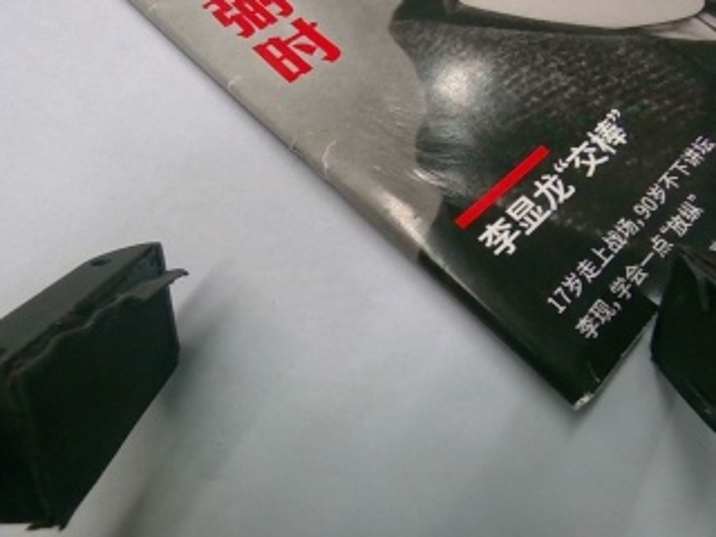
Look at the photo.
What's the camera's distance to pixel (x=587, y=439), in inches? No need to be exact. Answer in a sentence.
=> From where the picture was taken, pixel (x=587, y=439) is about 3 in away.
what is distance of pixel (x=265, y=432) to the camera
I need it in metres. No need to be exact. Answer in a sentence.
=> The estimated depth of pixel (x=265, y=432) from the camera is 0.09 m.
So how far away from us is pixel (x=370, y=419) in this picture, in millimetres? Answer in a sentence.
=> From where the picture was taken, pixel (x=370, y=419) is about 91 mm away.
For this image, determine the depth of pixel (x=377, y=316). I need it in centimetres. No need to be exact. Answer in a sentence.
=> The distance between the lens and pixel (x=377, y=316) is 10 cm.
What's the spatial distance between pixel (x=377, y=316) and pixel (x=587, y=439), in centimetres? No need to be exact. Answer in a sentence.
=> Measured point to point, pixel (x=377, y=316) and pixel (x=587, y=439) are 5 cm apart.
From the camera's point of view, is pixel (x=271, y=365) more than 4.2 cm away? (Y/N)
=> Y
